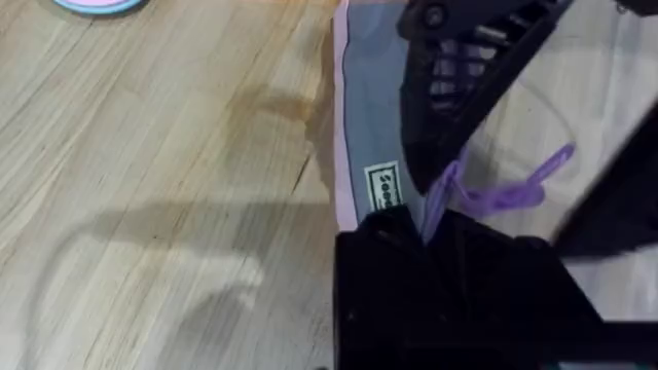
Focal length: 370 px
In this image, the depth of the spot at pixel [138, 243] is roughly 233 mm.
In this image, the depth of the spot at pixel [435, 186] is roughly 179 mm.
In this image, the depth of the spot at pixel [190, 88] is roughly 259 mm.
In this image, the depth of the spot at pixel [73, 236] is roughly 226 mm.
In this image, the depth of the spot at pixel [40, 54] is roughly 244 mm.
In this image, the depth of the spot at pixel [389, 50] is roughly 203 mm.
